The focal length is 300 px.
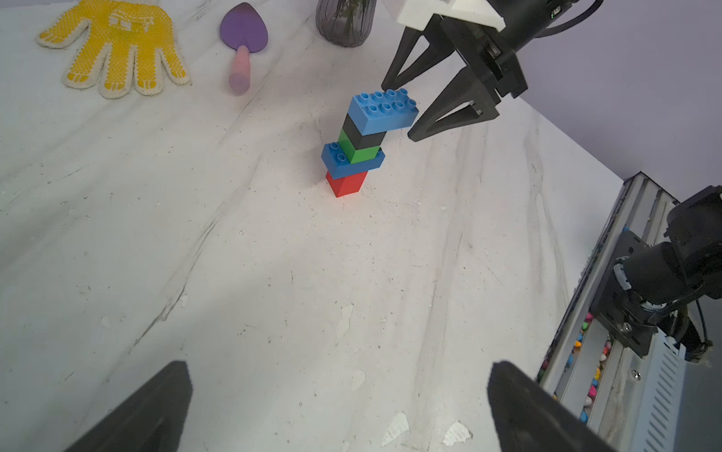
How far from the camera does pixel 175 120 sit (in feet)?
1.12

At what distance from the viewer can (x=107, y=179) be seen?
284 mm

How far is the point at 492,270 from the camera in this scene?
0.39m

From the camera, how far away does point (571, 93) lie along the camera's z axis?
0.65 meters

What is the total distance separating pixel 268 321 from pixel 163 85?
0.30 metres

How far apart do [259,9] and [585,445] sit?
640 millimetres

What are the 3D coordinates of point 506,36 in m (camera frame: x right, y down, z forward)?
(0.119, -0.146, 0.247)

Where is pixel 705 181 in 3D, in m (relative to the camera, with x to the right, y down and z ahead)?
(0.643, -0.080, 0.600)

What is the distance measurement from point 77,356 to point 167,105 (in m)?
0.26

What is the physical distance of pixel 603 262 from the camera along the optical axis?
46.3cm

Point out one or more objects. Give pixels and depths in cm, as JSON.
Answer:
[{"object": "red square brick", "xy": [346, 183], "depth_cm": 34.7}, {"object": "green square brick", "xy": [358, 154], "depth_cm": 31.0}]

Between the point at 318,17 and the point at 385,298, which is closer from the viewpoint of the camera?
the point at 385,298

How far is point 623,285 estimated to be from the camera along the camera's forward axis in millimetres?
433

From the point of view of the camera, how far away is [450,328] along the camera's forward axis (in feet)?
1.08

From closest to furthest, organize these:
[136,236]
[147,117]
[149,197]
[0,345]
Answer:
[0,345]
[136,236]
[149,197]
[147,117]

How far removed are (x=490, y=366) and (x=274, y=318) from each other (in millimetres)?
220

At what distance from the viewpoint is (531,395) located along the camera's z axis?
85 mm

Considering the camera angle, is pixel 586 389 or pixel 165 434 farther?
pixel 586 389
